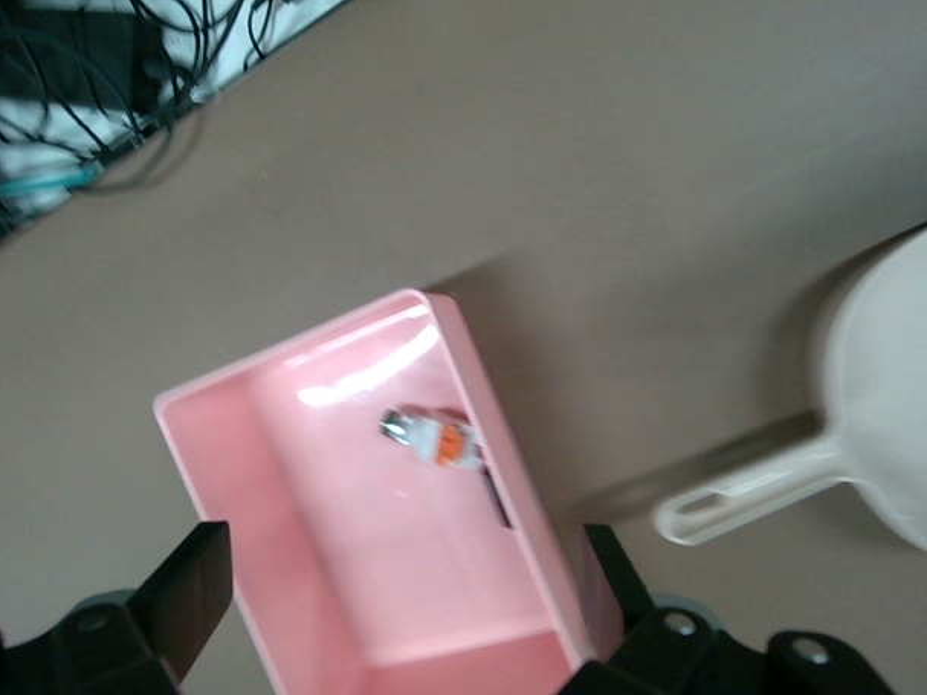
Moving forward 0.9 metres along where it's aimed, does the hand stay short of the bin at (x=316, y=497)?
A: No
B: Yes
A
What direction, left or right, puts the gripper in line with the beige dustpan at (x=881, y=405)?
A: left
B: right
B
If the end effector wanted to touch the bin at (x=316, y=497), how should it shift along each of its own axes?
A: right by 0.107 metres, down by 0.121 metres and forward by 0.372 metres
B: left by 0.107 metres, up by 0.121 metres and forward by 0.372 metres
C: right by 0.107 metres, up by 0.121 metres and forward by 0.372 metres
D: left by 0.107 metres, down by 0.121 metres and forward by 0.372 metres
D
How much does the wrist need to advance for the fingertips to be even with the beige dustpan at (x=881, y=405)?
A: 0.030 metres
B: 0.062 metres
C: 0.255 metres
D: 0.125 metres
C
